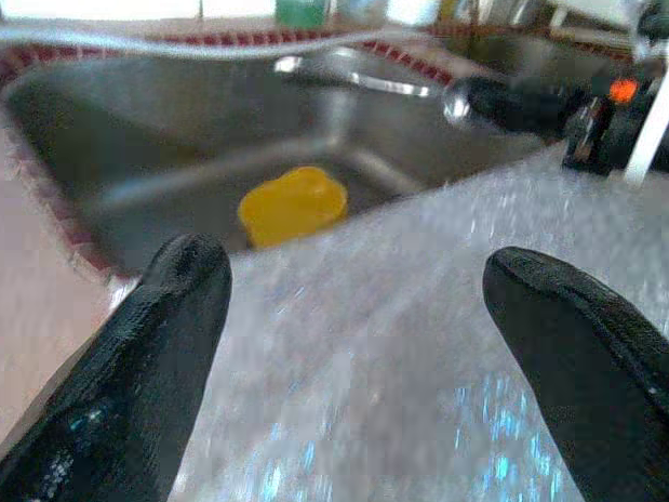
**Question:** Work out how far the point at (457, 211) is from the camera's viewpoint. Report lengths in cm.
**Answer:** 21.9

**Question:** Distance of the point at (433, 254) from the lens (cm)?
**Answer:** 18.9

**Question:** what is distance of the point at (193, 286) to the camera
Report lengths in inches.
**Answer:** 3.1

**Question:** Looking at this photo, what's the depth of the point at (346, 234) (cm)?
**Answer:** 18.2

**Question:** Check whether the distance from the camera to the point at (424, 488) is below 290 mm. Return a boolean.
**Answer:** true

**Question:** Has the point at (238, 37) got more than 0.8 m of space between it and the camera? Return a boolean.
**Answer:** false

